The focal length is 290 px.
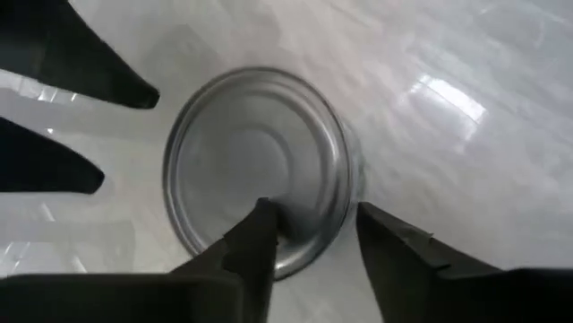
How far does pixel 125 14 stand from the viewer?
0.20m

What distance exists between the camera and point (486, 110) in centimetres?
11.1

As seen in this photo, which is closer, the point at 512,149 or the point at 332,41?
the point at 512,149

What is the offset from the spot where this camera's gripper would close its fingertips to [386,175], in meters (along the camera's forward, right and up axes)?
(0.015, 0.031, 0.013)

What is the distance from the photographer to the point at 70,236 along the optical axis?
0.21m

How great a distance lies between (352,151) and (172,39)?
0.441ft

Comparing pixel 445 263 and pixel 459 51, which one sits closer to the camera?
pixel 445 263

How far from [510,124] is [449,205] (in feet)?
0.12

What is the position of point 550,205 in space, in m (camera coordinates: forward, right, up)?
(0.102, 0.092, -0.015)

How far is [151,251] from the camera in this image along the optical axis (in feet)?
0.57

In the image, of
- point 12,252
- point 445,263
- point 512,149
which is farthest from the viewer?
point 12,252

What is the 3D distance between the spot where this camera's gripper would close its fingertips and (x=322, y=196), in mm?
9

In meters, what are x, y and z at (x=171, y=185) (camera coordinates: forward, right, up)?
(0.127, -0.053, -0.010)

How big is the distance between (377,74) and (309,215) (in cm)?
7.1

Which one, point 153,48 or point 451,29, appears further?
point 153,48

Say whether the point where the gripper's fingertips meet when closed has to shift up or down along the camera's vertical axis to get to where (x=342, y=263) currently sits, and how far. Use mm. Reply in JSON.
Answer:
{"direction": "down", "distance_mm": 27}

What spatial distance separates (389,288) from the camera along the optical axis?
0.08 metres

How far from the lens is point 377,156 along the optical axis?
0.414ft

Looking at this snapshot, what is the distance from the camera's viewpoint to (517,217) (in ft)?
0.34

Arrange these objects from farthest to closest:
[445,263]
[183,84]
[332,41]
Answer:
[183,84], [332,41], [445,263]

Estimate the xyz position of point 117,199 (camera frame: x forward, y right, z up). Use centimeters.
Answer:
(19.0, -11.5, -2.5)

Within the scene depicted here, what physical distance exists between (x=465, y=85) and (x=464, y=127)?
0.02 metres

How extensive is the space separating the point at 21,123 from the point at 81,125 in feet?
0.27

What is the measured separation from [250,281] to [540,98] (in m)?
0.12

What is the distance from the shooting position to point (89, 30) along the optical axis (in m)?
0.14

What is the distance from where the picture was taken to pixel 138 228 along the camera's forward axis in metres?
0.18

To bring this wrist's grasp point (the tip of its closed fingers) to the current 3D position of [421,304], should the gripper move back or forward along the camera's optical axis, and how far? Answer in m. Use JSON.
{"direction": "back", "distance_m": 0.047}
